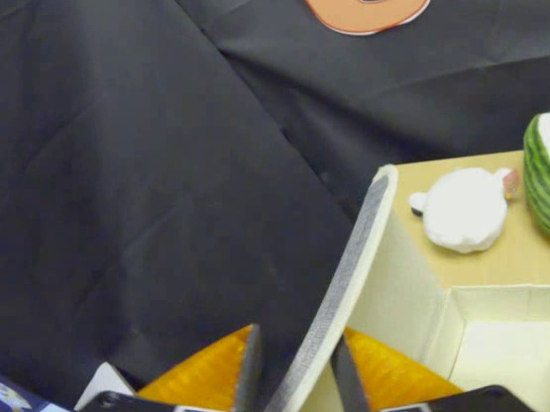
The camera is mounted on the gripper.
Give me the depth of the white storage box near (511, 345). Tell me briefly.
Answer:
From the viewpoint of this photo, the white storage box near (511, 345) is 31.2 cm away.
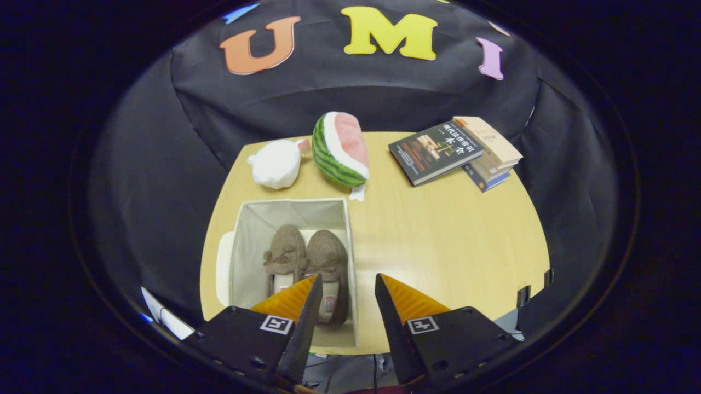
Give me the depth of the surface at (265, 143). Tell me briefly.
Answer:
From the viewpoint of this photo, the surface at (265, 143) is 65.8 cm away.
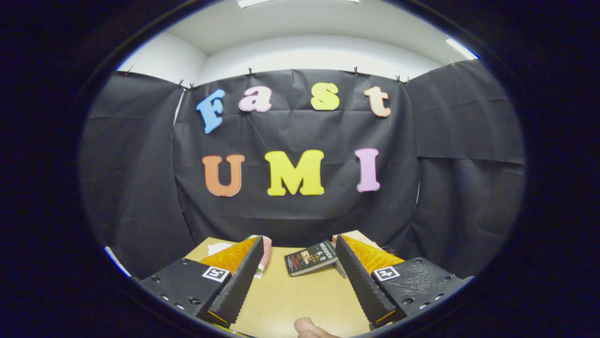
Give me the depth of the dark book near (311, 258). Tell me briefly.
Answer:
From the viewpoint of this photo, the dark book near (311, 258) is 61.8 cm away.
